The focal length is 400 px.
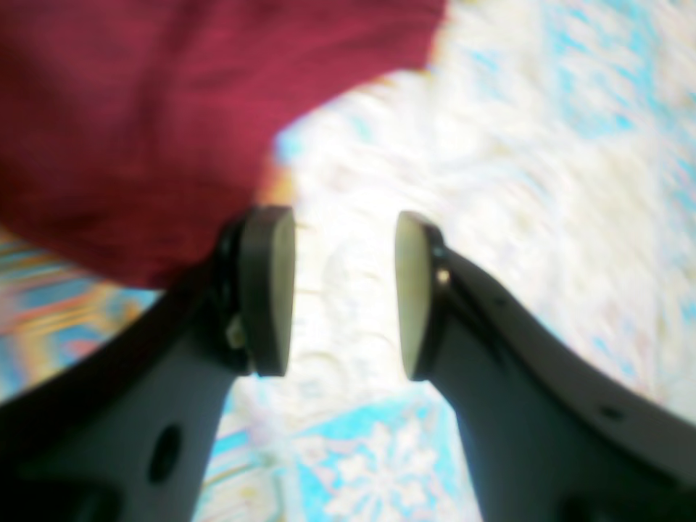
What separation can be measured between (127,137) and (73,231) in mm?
36

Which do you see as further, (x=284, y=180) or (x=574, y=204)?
(x=574, y=204)

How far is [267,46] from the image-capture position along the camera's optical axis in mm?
148

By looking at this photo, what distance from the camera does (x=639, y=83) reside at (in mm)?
247

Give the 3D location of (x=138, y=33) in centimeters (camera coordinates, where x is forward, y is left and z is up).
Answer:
(12.8, 6.8, 7.4)

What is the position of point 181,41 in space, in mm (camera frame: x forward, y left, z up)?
(134, 57, 75)

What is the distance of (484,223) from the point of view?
8.05 inches

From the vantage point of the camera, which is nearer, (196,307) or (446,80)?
(196,307)

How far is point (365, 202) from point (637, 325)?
0.23m

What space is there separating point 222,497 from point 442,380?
120 millimetres

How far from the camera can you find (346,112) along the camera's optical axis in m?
0.17

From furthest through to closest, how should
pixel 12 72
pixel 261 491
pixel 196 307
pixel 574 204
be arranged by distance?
pixel 574 204 > pixel 261 491 > pixel 12 72 > pixel 196 307

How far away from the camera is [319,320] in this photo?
170 mm

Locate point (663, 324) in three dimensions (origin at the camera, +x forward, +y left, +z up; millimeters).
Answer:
(288, -226, -46)

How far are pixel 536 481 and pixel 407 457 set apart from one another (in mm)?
152

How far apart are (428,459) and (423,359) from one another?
0.14 meters

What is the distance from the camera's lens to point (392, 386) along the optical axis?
190 mm

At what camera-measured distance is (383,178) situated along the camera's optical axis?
176mm

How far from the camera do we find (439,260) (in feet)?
0.29

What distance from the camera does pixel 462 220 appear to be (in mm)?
198

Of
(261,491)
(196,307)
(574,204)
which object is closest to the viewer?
(196,307)

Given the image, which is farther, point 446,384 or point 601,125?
point 601,125

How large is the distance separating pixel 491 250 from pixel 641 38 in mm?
170
